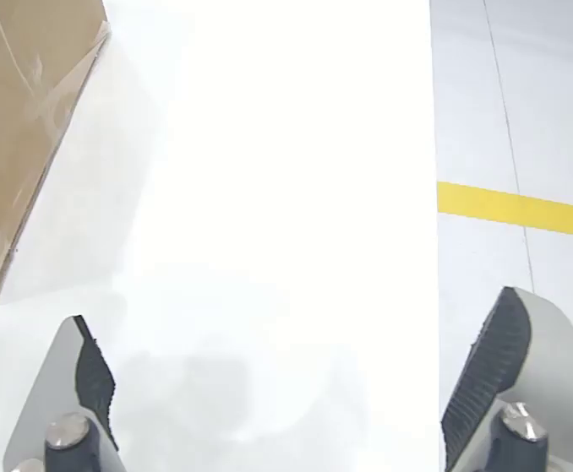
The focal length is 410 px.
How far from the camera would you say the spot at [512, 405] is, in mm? 72mm.
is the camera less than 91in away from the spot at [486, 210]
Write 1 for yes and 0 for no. 1
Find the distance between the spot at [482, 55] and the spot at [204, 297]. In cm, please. 146.7cm.
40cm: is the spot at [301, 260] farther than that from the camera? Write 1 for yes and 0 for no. 0
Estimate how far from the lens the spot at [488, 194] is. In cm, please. 105.3cm.
